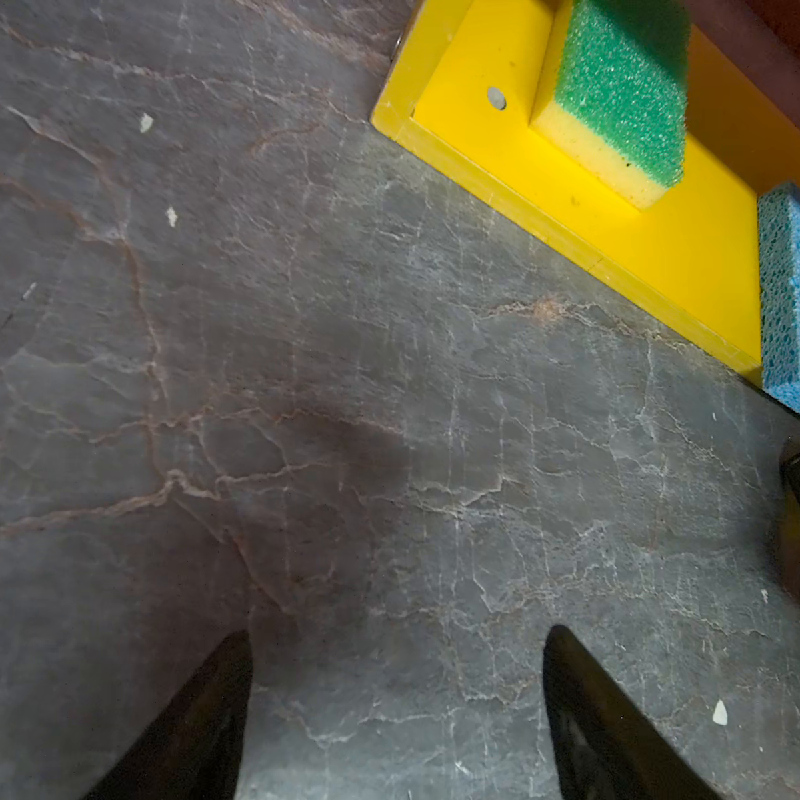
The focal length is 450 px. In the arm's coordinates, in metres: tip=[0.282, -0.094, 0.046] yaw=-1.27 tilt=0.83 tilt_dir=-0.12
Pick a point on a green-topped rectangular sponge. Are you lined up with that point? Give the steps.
Green-topped rectangular sponge: pixel (609, 109)
Spot straight below the gripper: (336, 624)
Gap right in the picture: about 0.097 m
Gap up in the picture: about 0.178 m
Picture right, in the arm's axes = (cos(yaw), sin(yaw)) = (cos(-1.27), sin(-1.27)) = (0.296, -0.955)
Picture up, in the arm's axes = (-sin(yaw), cos(yaw)) = (0.955, 0.296)
Move = gap right * picture right + gap up * picture up = 0.097 * (0.296, -0.955) + 0.178 * (0.955, 0.296) = (0.199, -0.040) m
New position = tip + move = (0.282, -0.094) + (0.199, -0.040) = (0.481, -0.134) m
Distance to move = sqrt(0.199^2 + (-0.040)^2) = 0.203 m
Lined up (within 0.02 m)? 0.203 >= 0.02, so no
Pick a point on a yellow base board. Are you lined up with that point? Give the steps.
Yellow base board: pixel (676, 254)
Spot straight below the gripper: (336, 624)
Gap right in the picture: about 0.160 m
Gap up in the picture: about 0.145 m
Picture right, in the arm's axes = (cos(yaw), sin(yaw)) = (cos(-1.27), sin(-1.27)) = (0.296, -0.955)
Picture up, in the arm's axes = (-sin(yaw), cos(yaw)) = (0.955, 0.296)
Move = gap right * picture right + gap up * picture up = 0.160 * (0.296, -0.955) + 0.145 * (0.955, 0.296) = (0.186, -0.110) m
New position = tip + move = (0.282, -0.094) + (0.186, -0.110) = (0.468, -0.204) m
Distance to move = sqrt(0.186^2 + (-0.110)^2) = 0.216 m
Lined up (within 0.02 m)? 0.216 >= 0.02, so no
